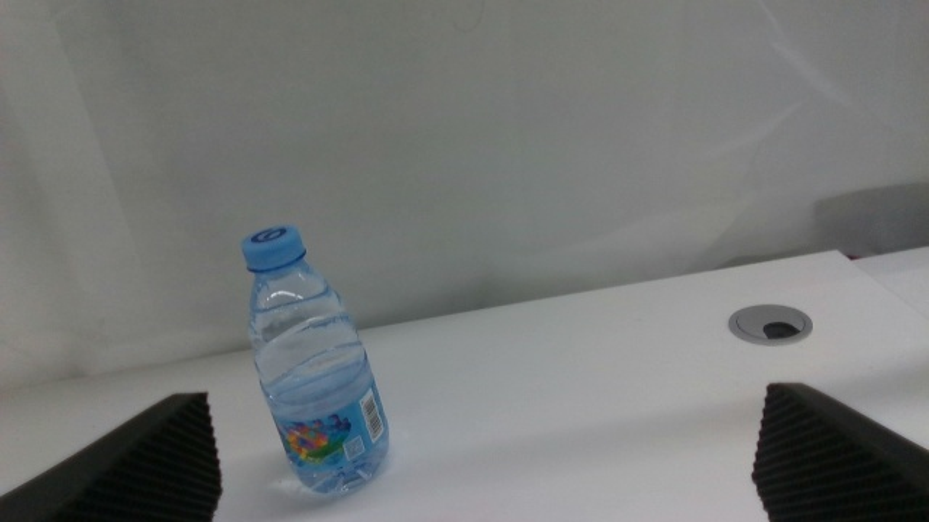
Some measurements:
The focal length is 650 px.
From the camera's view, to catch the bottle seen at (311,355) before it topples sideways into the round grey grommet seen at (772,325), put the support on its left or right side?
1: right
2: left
1
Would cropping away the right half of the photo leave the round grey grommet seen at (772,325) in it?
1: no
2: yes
1
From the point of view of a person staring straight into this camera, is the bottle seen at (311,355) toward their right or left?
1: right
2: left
1
